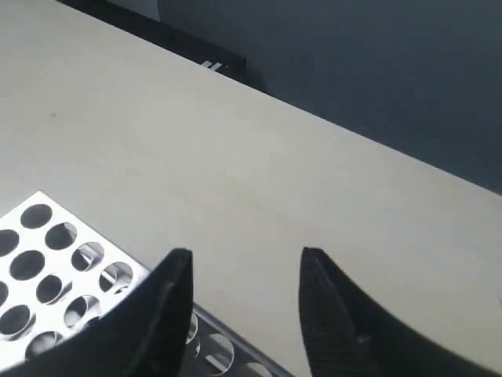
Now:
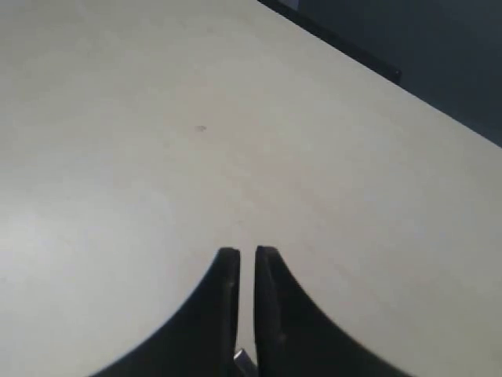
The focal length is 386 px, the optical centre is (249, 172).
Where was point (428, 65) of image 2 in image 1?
[259, 49]
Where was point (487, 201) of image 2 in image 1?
[249, 126]
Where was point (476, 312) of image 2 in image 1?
[230, 185]
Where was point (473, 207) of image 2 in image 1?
[239, 131]
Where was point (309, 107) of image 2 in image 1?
[135, 89]
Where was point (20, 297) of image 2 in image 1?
out of view
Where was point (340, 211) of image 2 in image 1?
[151, 149]
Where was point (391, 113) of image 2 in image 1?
[193, 84]
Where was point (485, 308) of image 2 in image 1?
[236, 182]
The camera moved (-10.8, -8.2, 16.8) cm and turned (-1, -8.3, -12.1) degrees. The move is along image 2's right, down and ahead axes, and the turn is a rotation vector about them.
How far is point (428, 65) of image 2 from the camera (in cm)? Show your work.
In image 1: (259, 49)
Lens distortion: small
Corrected for the turn = (259, 49) rotated by (1, 8.3, 12.1) degrees = (343, 50)
Parallax in x = 343 - 428 = -85 px
Pixels from centre = 343 - 249 = 94 px
Depth = (focal length · move right - pixels from centre · move ahead) / parallax = (386 · (-10.8) - 94 · 16.8) / (-85) = (-4168.8 - 1579.2) / (-85) = -5748 / (-85) = 67.6 cm
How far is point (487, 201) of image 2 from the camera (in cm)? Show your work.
In image 1: (249, 126)
Lens distortion: small
Corrected for the turn = (249, 126) rotated by (1, 8.3, 12.1) degrees = (316, 126)
Parallax in x = 316 - 487 = -171 px
Pixels from centre = 316 - 249 = 67 px
Depth = (focal length · move right - pixels from centre · move ahead) / parallax = (386 · (-10.8) - 67 · 16.8) / (-171) = (-4168.8 - 1125.6) / (-171) = -5294.4 / (-171) = 31.0 cm
